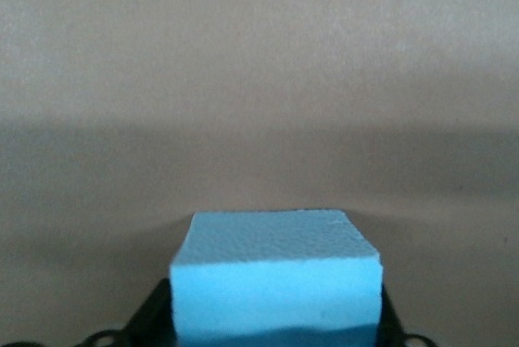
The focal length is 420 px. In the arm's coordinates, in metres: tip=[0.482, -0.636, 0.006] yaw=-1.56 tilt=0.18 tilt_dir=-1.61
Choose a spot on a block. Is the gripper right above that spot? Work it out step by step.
Block: pixel (277, 289)
Spot straight below the gripper: (272, 315)
Error right in the image ≈ -0.002 m
Error up in the image ≈ 0.027 m
Image right, in the arm's axes = (cos(yaw), sin(yaw)) = (cos(-1.56), sin(-1.56)) = (0.011, -1.000)
Image up, in the arm's axes = (-sin(yaw), cos(yaw)) = (1.000, 0.011)
Move = error right × image right + error up × image up = -0.002 × (0.011, -1.000) + 0.027 × (1.000, 0.011) = (0.027, 0.002) m
Target = tip + move = (0.482, -0.636) + (0.027, 0.002) = (0.509, -0.634) m
Length of the move = √(0.027² + 0.002²) = 0.027 m
Lined up (within 0.02 m)? 0.027 ≥ 0.02, so no
